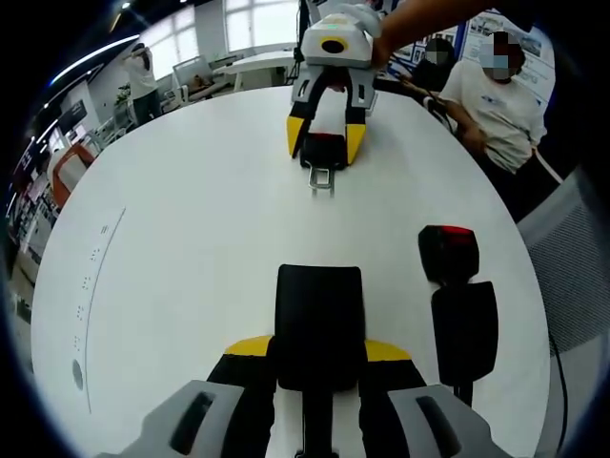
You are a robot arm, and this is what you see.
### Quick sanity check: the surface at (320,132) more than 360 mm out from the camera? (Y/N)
N

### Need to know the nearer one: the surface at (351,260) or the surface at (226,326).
the surface at (226,326)

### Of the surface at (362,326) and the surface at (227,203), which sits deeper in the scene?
the surface at (227,203)

